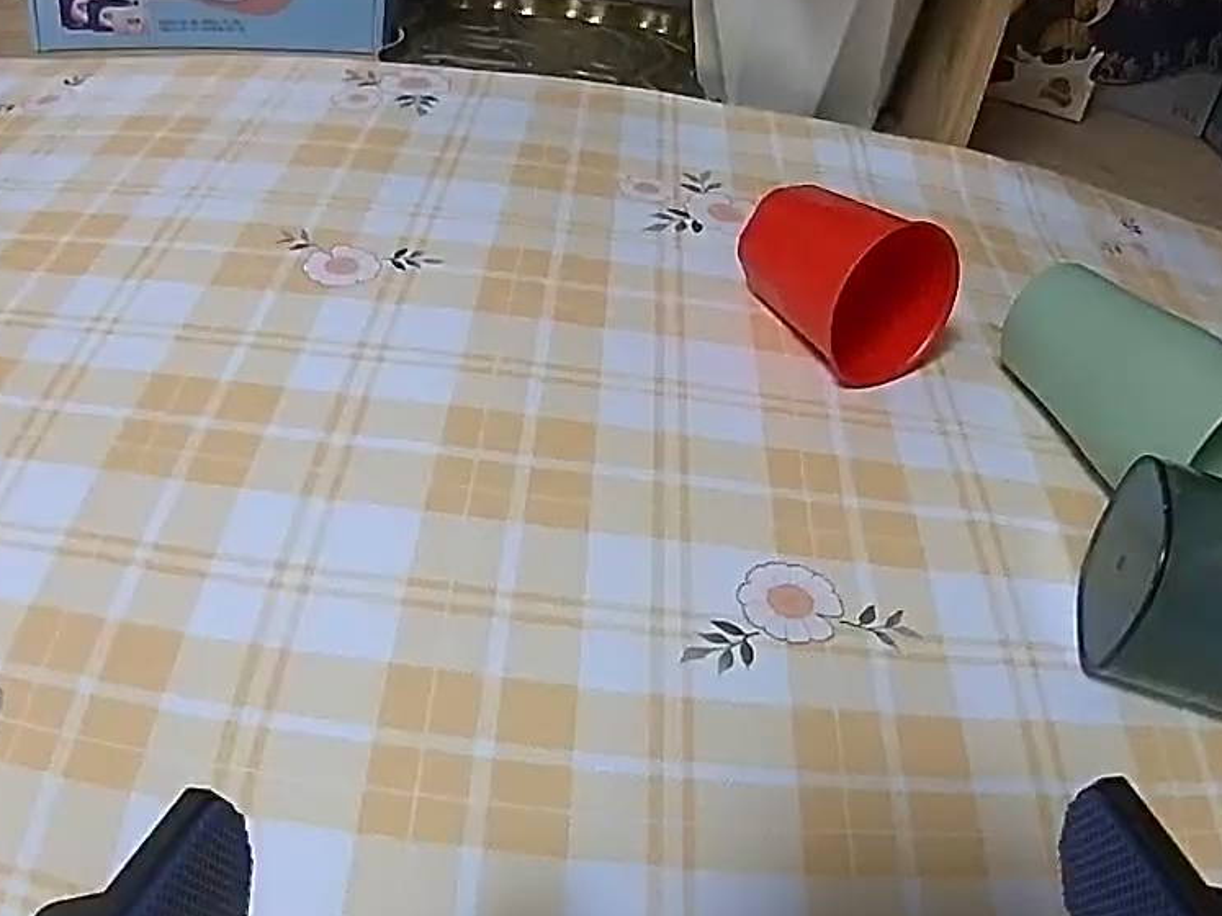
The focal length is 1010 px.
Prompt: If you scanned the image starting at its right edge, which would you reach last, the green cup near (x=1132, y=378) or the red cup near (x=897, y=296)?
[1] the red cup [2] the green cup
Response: 1

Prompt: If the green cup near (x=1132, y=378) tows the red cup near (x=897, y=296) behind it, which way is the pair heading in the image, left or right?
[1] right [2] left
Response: 1

